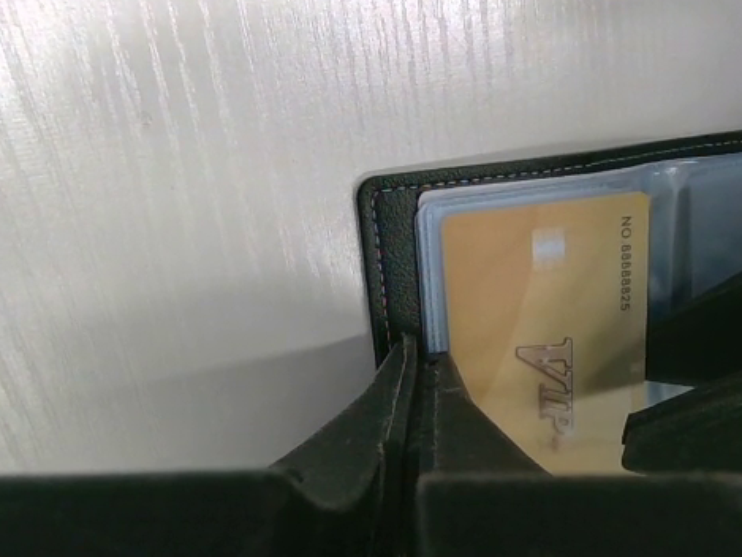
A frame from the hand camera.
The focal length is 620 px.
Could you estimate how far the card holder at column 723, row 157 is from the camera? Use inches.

The depth is 6.6in.

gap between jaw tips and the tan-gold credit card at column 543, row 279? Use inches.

It's 1.4in.

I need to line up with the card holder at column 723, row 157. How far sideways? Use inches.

Maybe 3.1in to the right.

